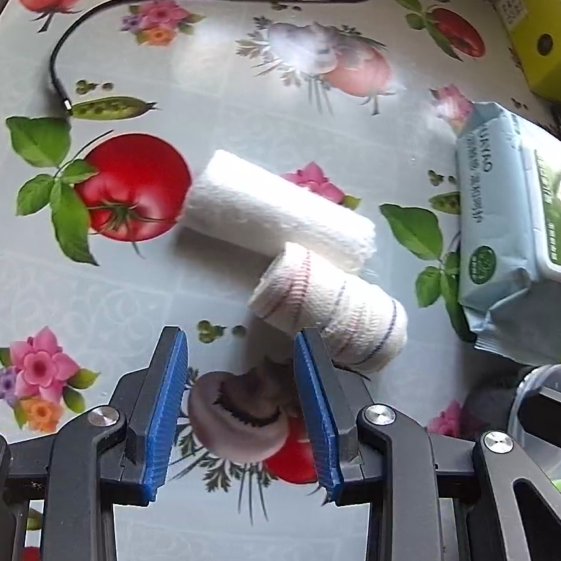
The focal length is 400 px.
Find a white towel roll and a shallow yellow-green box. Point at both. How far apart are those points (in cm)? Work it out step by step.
White towel roll: at (240, 204), depth: about 20.6 cm
Shallow yellow-green box: at (542, 15), depth: about 28.6 cm
Difference in the image plane: about 39.2 cm
Depth difference = 28.6 - 20.6 = 8.0 cm
Distance = sqrt(difference in the image plane^2 + depth difference^2) = sqrt(39.2^2 + 8.0^2) = 40.0 cm
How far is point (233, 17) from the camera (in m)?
0.273
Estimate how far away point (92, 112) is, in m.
0.232
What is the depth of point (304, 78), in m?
0.265
